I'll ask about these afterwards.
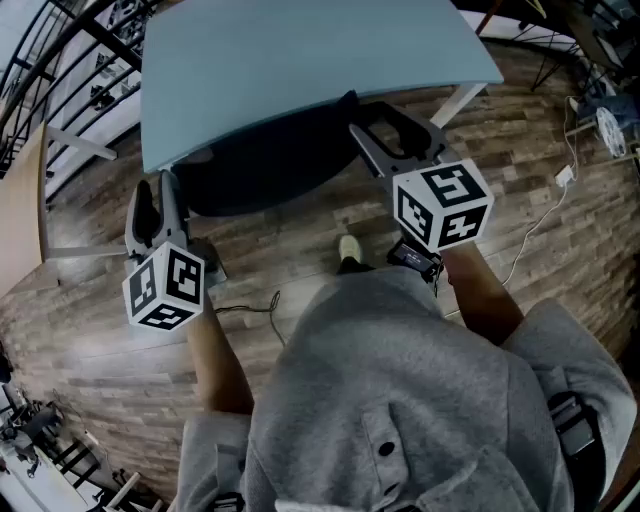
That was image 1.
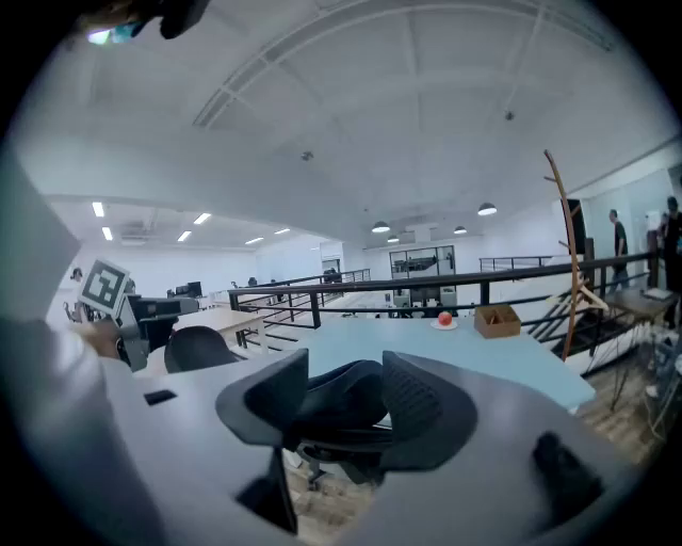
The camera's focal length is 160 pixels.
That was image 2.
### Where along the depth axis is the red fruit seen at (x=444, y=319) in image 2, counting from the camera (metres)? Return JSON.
{"answer_m": 0.81}

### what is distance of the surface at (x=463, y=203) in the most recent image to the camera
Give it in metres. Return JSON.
{"answer_m": 5.10}

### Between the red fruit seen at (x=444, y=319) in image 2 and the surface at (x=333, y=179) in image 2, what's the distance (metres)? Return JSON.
{"answer_m": 4.14}

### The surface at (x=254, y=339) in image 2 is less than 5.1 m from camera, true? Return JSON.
{"answer": true}

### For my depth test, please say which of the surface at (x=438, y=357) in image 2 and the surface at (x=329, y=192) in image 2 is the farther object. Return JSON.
{"answer": "surface at (x=329, y=192) in image 2"}

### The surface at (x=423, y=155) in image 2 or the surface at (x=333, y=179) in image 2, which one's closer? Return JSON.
{"answer": "surface at (x=423, y=155) in image 2"}

